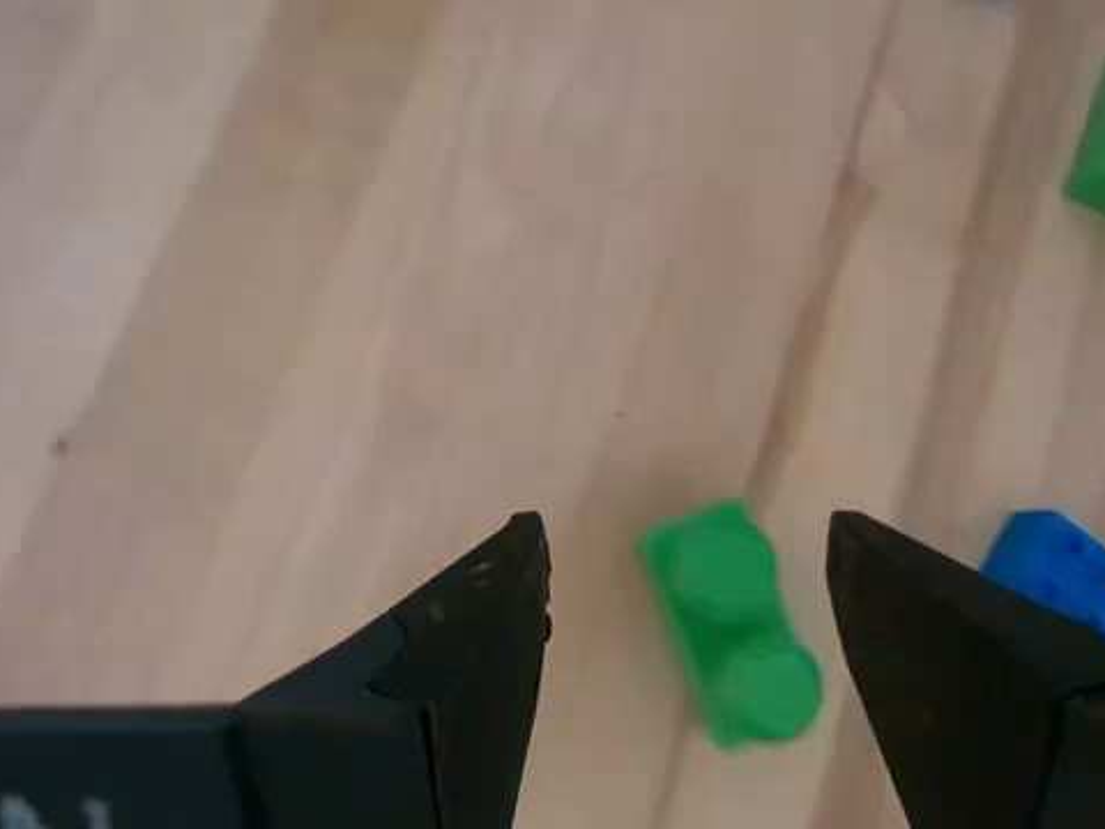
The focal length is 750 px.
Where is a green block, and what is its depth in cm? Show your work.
Position in the image: (710, 563)
Edge pixels: (693, 517), (777, 739)
Apparent size = sqrt((777 - 693)^2 + (739 - 517)^2) = 237 px
Real size ≈ 6.1 cm
Depth = focal length * real size / apparent size = 750 * 6.1 / 237 = 19.3 cm
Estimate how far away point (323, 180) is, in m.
0.223
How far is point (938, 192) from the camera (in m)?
0.252
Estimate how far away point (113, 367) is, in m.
0.208
